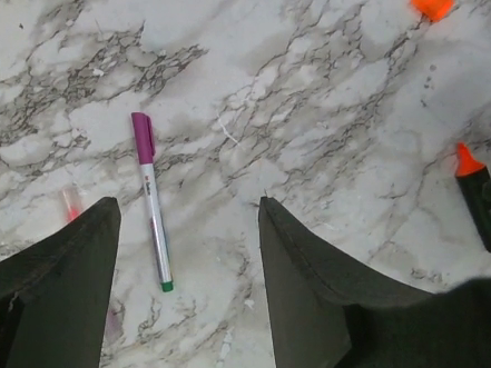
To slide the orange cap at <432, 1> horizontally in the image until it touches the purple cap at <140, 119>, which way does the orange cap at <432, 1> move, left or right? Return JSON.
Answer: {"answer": "left"}
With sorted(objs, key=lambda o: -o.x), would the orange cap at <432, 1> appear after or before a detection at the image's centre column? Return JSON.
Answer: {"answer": "before"}
